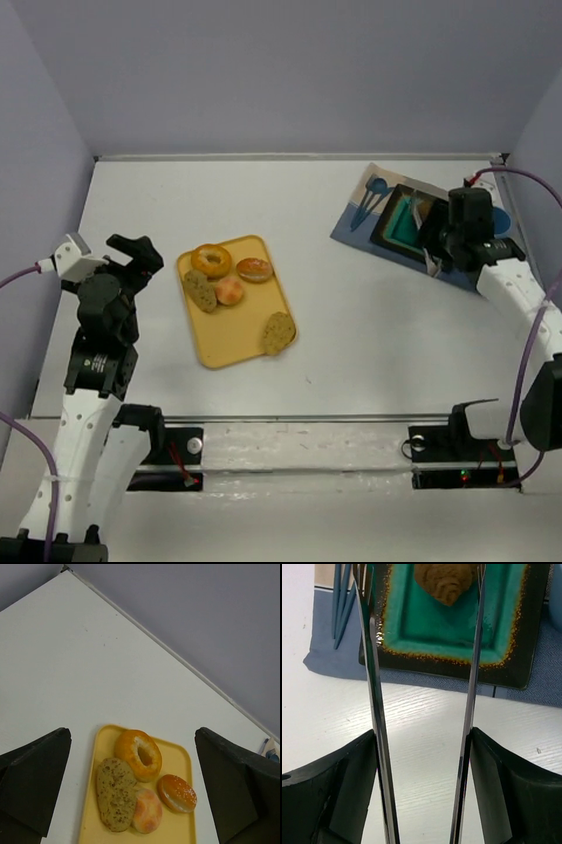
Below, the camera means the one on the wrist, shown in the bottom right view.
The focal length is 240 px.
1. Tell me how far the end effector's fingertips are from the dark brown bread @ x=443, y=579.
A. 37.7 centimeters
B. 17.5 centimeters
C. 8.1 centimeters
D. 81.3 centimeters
B
